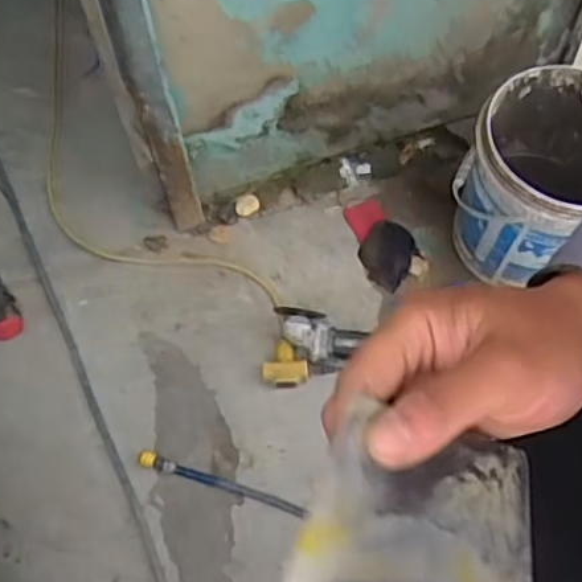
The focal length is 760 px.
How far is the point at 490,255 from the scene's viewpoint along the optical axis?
4.582ft

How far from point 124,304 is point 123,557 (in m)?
0.460

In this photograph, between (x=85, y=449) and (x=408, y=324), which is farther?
(x=85, y=449)

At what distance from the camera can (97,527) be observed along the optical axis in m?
1.326

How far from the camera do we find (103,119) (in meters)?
1.612

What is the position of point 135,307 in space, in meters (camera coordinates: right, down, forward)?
(-0.303, 0.031, 1.486)

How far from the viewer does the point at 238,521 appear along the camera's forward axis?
1321 mm

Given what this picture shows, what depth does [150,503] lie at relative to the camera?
4.393ft

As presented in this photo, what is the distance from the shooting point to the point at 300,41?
123.5cm

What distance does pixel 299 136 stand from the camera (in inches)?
58.45

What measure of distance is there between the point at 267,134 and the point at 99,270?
434mm

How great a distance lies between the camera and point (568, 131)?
4.476 feet

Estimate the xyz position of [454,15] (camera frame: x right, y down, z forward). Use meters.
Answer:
(0.293, -0.495, 1.322)

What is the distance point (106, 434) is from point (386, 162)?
2.635 ft

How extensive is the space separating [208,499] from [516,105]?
2.917ft

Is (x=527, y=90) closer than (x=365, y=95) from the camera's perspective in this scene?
Yes

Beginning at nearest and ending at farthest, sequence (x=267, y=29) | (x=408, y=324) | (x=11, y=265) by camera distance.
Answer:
1. (x=408, y=324)
2. (x=267, y=29)
3. (x=11, y=265)

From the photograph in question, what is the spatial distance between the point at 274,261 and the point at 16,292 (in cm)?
50.0

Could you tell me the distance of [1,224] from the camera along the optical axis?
60.94 inches

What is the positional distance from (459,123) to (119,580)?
1.102 m

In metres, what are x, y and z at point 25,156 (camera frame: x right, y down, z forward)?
(-0.563, -0.286, 1.601)

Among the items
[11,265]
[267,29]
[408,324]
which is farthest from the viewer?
[11,265]

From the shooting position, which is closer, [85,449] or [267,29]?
[267,29]
